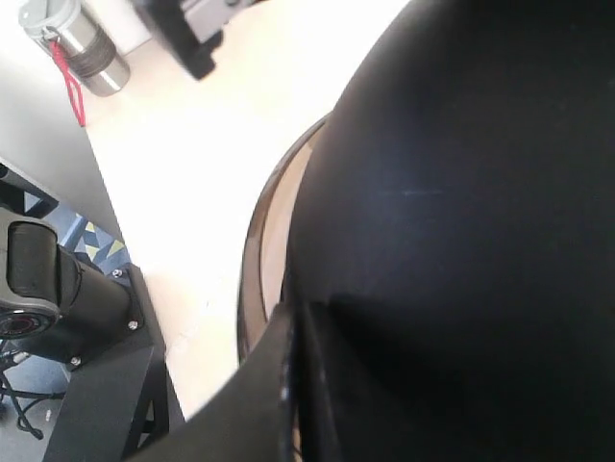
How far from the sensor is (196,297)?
1.787 feet

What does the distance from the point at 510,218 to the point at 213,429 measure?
0.06 m

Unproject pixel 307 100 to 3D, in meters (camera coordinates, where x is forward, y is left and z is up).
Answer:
(0.666, -0.003, 0.155)

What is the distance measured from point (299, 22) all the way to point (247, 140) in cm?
23.7

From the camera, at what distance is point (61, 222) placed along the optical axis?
53.80 inches

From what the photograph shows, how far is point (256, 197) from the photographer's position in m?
0.60

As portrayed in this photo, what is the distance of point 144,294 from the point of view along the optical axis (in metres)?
0.55

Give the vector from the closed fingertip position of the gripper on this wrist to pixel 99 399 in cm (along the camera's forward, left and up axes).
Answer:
(36.3, 20.8, -15.9)

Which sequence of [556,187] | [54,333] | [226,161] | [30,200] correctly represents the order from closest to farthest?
[556,187] < [54,333] < [226,161] < [30,200]

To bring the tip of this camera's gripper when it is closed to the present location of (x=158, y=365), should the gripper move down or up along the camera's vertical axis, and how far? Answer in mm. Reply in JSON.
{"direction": "down", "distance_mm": 131}

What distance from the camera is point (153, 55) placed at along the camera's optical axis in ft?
2.70

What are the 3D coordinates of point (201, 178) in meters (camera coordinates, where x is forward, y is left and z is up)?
(0.643, 0.142, 0.044)

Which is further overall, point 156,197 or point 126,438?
point 156,197

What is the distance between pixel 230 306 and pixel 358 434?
0.48 meters

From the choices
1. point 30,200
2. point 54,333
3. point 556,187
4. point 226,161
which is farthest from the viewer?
point 30,200

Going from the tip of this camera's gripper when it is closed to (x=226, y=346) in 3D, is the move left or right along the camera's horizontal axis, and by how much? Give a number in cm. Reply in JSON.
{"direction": "left", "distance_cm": 8.4}

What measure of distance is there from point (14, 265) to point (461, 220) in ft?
1.42

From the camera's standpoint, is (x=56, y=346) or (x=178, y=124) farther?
(x=178, y=124)

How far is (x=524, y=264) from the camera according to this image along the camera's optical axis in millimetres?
83

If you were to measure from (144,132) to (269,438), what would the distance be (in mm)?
721

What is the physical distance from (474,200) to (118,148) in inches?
28.11

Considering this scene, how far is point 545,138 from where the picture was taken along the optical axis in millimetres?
83

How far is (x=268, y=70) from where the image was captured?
0.72 meters

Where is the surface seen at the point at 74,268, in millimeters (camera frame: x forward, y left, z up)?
(470, 228, -56)

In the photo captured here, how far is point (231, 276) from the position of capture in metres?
0.55

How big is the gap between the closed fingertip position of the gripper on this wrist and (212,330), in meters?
0.42
